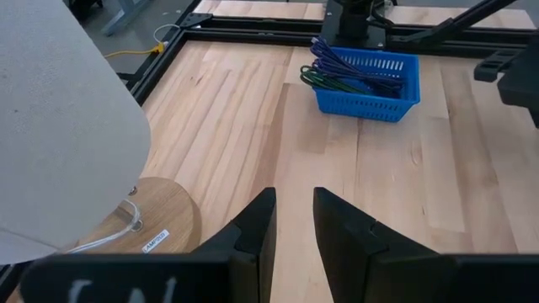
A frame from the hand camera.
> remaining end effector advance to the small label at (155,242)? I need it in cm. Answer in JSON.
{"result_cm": 16.3}
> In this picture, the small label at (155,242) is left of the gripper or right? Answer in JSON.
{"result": "left"}
